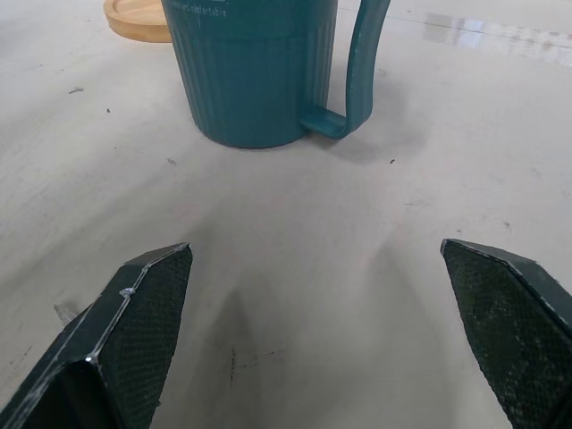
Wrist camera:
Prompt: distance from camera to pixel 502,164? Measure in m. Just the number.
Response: 0.157

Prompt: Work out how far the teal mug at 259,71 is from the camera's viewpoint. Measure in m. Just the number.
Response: 0.135

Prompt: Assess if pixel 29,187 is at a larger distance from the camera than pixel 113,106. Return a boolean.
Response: False

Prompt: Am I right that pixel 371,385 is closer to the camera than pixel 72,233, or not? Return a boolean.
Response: True

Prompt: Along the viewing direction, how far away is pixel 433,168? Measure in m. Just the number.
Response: 0.155

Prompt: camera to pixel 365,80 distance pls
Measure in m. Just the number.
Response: 0.144

